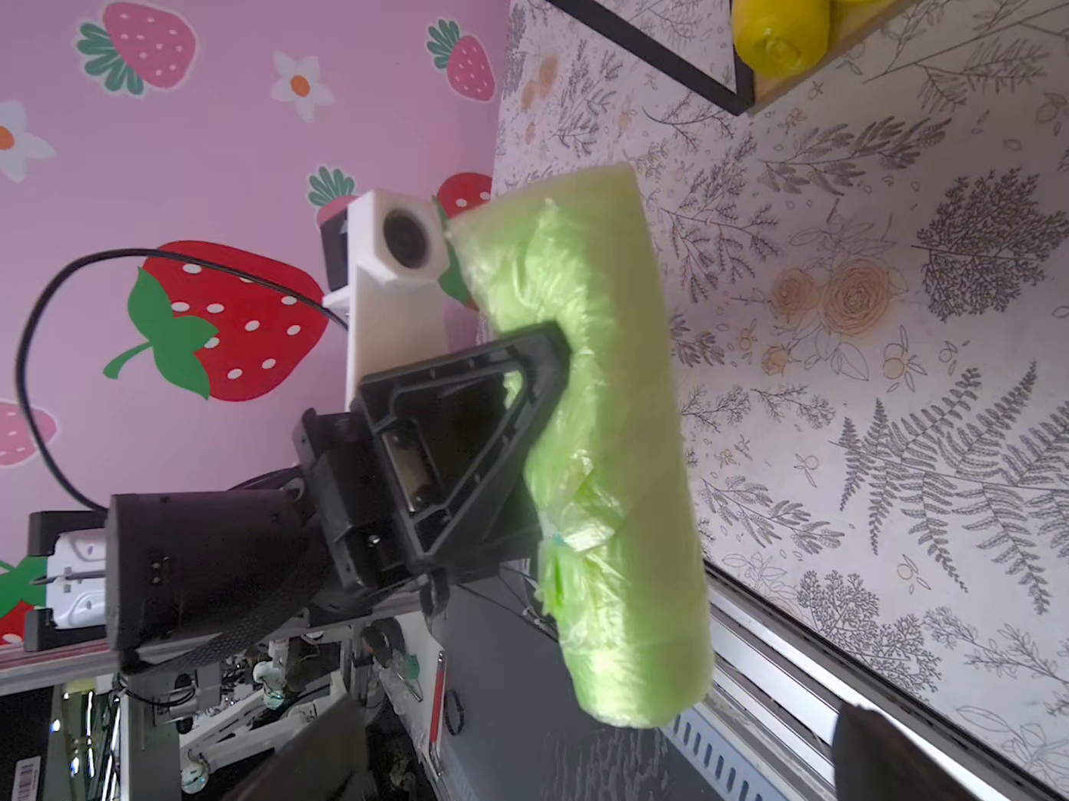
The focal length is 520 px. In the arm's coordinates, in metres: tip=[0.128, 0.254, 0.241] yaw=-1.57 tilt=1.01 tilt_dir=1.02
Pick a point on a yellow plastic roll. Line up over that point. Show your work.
Yellow plastic roll: pixel (784, 30)
Going straight down, the gripper lands at: (1013, 570)
Offset right in the image ≈ -0.087 m
Offset up in the image ≈ 0.258 m
Image right, in the arm's axes = (cos(yaw), sin(yaw)) = (cos(-1.57), sin(-1.57)) = (0.001, -1.000)
Image up, in the arm's axes = (-sin(yaw), cos(yaw)) = (1.000, 0.001)
Move = offset right × image right + offset up × image up = -0.087 × (0.001, -1.000) + 0.258 × (1.000, 0.001) = (0.258, 0.087) m
Target = tip + move = (0.128, 0.254) + (0.258, 0.087) = (0.386, 0.341) m
Length of the move = √(0.258² + 0.087²) = 0.272 m
Lined up before the move (within 0.02 m)? 0.272 ≥ 0.02, so no
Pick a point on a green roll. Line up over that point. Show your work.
Green roll: pixel (553, 247)
Going straight down, the gripper lands at: (1013, 570)
Offset right in the image ≈ -0.045 m
Offset up in the image ≈ 0.102 m
Image right, in the arm's axes = (cos(yaw), sin(yaw)) = (cos(-1.57), sin(-1.57)) = (0.001, -1.000)
Image up, in the arm's axes = (-sin(yaw), cos(yaw)) = (1.000, 0.001)
Move = offset right × image right + offset up × image up = -0.045 × (0.001, -1.000) + 0.102 × (1.000, 0.001) = (0.102, 0.045) m
Target = tip + move = (0.128, 0.254) + (0.102, 0.045) = (0.230, 0.299) m
Length of the move = √(0.102² + 0.045²) = 0.111 m
Lined up before the move (within 0.02 m)? 0.111 ≥ 0.02, so no
